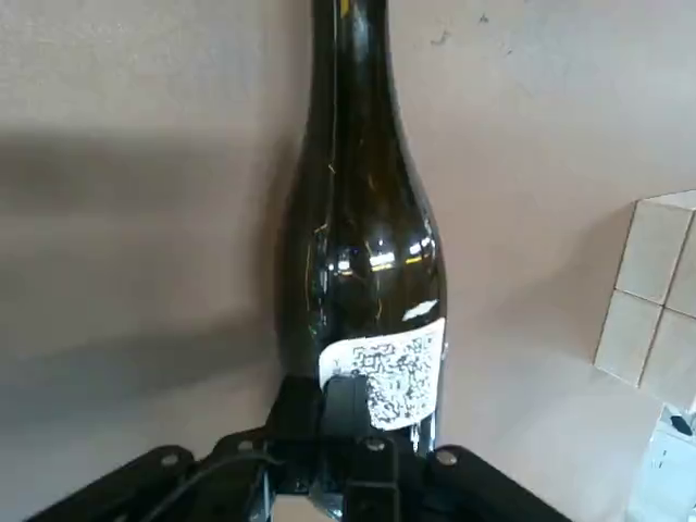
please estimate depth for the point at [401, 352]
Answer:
It's about 7.0 in away.
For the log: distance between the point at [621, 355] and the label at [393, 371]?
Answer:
Best guess: 15.8 in.
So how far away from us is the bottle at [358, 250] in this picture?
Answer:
Roughly 6.7 in from the viewpoint.
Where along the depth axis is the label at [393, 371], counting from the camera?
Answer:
I'd estimate 7.1 in.
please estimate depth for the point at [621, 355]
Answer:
18.2 in or so.
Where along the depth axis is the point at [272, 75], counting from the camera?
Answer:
Looks like 7.7 in.
